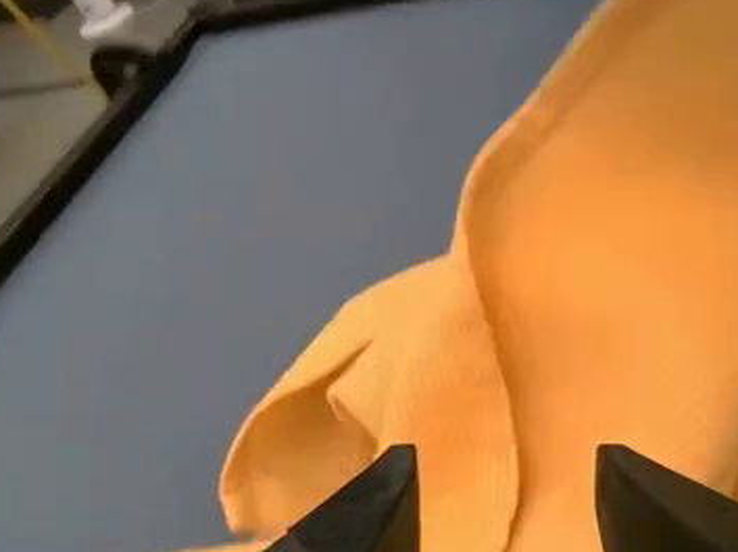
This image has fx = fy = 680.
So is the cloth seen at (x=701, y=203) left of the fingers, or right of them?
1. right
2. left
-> 1.
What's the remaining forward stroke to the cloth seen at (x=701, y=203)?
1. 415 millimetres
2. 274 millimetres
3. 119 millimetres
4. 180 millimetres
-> 3.
